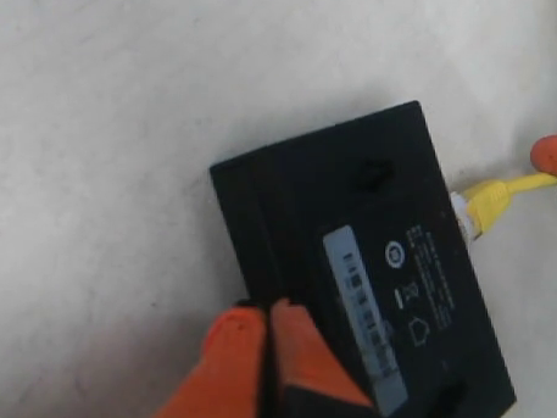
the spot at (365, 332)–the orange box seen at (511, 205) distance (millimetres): no orange box visible
farther one between the small flat black network box seen at (299, 212) and the spot at (321, 378): small flat black network box seen at (299, 212)
